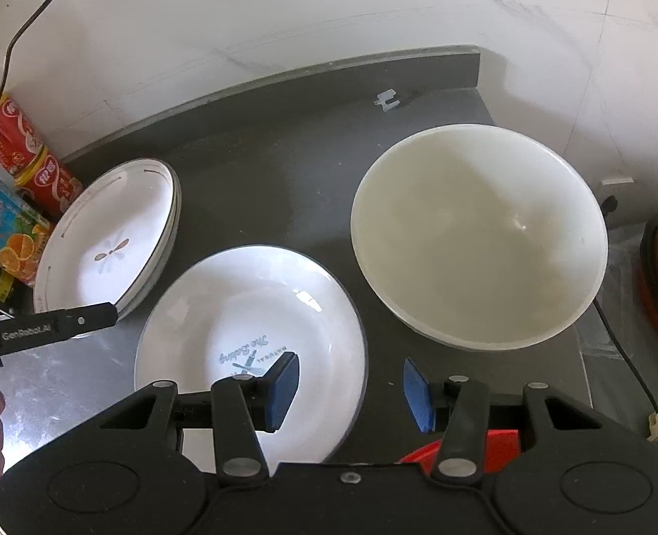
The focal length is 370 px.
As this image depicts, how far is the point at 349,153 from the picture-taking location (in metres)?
0.346

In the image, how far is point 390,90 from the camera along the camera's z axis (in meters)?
0.354

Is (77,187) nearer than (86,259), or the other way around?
(86,259)

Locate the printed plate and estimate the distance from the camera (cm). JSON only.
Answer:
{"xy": [252, 323], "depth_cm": 28.2}

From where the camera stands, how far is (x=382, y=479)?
0.053 m

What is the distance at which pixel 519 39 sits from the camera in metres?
0.307

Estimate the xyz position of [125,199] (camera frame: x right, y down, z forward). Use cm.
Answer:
(-21.9, -7.2, 34.0)

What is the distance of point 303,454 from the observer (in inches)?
8.44

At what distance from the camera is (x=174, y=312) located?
27.9 centimetres

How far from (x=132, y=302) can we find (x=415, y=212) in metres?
0.241

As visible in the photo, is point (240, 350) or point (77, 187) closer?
point (240, 350)

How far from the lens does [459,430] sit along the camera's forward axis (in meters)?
0.066

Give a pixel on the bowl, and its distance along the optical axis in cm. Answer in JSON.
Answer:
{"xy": [478, 234], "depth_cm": 27.5}

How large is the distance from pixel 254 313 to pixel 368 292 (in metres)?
0.092

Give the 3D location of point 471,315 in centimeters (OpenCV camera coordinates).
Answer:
(10.4, 3.5, 24.8)

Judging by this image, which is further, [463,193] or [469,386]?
[463,193]

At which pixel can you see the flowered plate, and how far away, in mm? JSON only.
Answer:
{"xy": [109, 239], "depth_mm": 333}

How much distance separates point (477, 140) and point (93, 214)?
390mm

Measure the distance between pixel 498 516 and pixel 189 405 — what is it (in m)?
0.076

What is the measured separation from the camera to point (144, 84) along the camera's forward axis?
1.132ft
